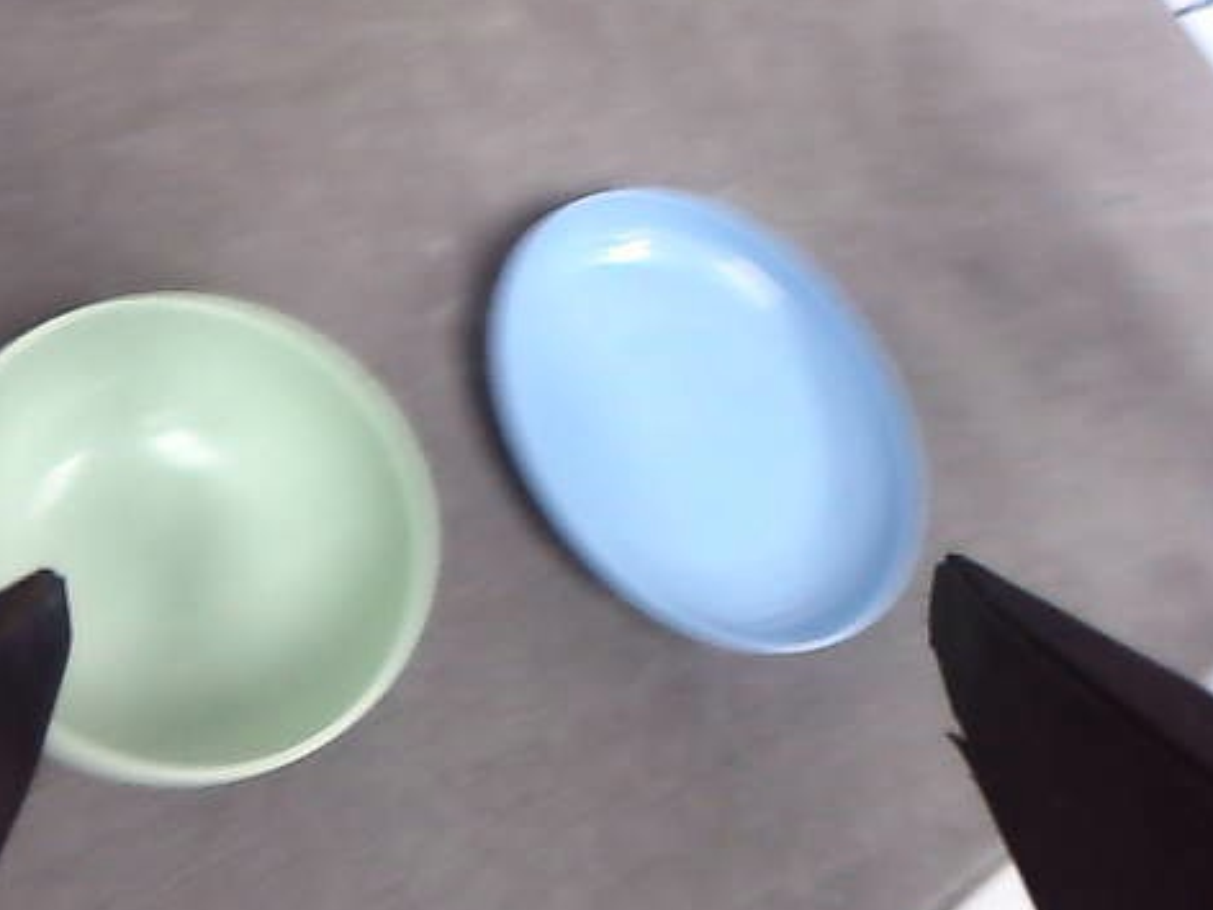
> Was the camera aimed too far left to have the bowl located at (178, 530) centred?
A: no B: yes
A
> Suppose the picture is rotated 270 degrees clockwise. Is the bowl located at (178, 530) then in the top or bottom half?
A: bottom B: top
A
